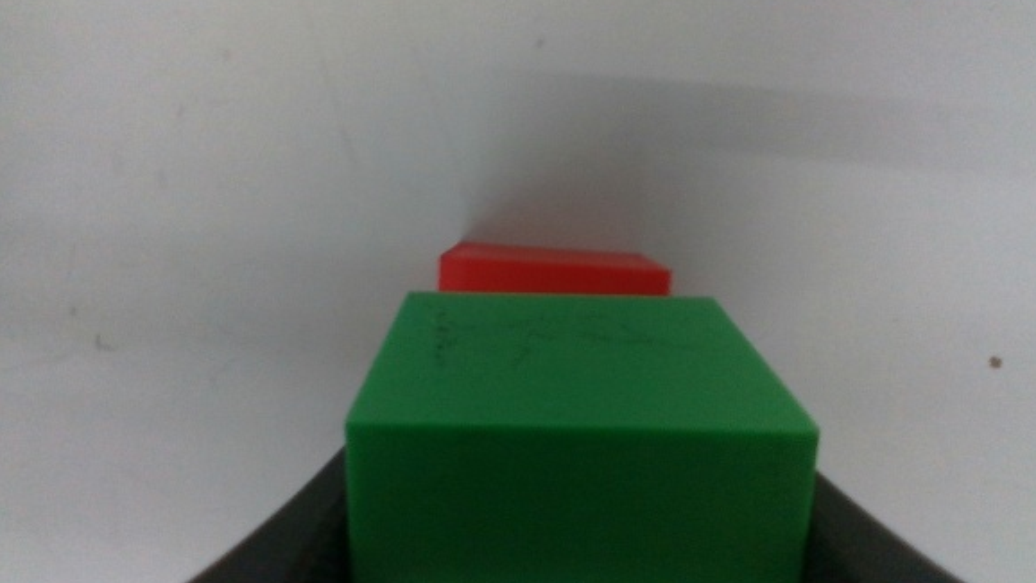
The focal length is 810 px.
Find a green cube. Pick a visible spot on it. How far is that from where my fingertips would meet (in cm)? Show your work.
Where the fingertips would meet: pixel (559, 514), depth ≈ 11.9 cm
Green cube: pixel (583, 435), depth ≈ 8.9 cm
Ahead = object depth - fingertip depth = 8.9 - 11.9 = -3.0 cm
Right of the fingertips ≈ 0.1 cm
Down from the fingertips ≈ -1.7 cm
Total distance = √(ahead² + right² + down²) = √((-3.0)² + 0.1² + (-1.7)²) = 3.4 cm
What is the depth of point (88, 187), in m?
0.215
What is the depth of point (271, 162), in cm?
21.3
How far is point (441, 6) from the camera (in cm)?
20.7
